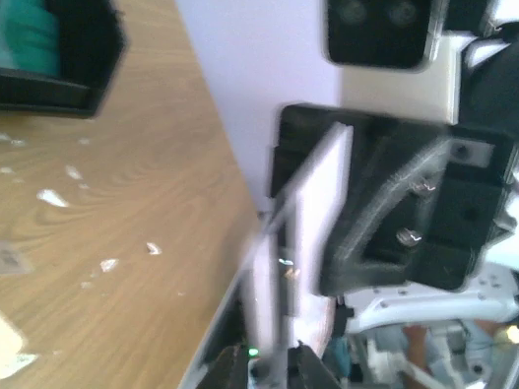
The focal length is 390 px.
Q: Estimate the distance between the fingertips and the black bin seen at (91,29).
A: Approximately 0.293 m.
